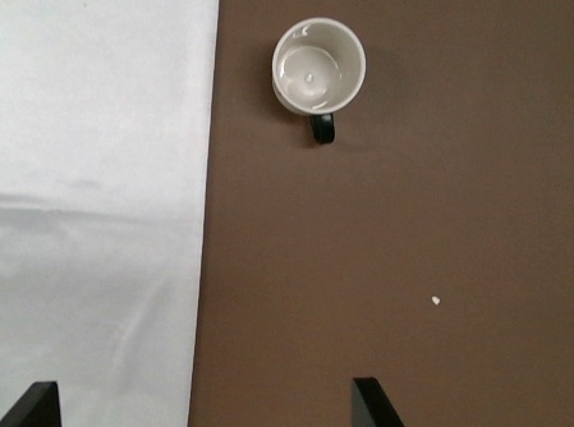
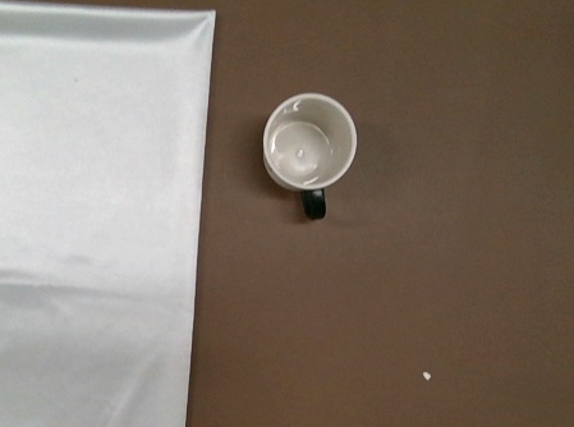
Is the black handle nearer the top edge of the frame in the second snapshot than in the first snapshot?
No
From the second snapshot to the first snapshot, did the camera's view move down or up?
Down
